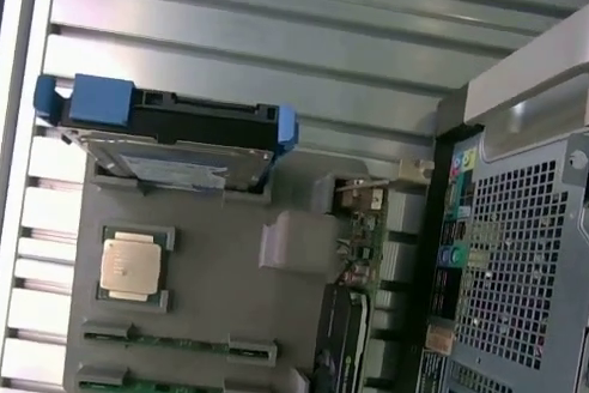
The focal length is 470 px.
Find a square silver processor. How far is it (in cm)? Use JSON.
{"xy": [129, 267], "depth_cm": 34.9}
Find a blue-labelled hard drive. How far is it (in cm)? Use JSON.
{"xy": [151, 135], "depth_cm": 21.5}
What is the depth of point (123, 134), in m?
0.215
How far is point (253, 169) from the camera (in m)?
0.258
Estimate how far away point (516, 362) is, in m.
0.255
